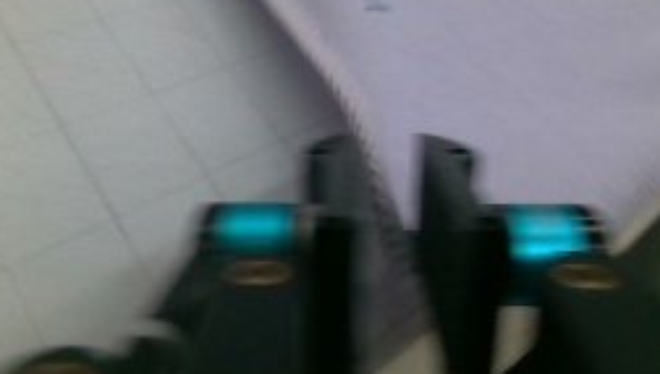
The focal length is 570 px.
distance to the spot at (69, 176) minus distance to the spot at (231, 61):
-2.5 cm
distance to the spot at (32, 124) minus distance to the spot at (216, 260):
4.0 cm
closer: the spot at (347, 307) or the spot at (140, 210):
the spot at (347, 307)
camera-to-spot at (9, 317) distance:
9.8 cm
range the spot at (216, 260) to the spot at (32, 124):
6.5 cm
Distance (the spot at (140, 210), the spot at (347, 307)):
5.5 cm
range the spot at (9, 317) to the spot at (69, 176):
2.9 cm
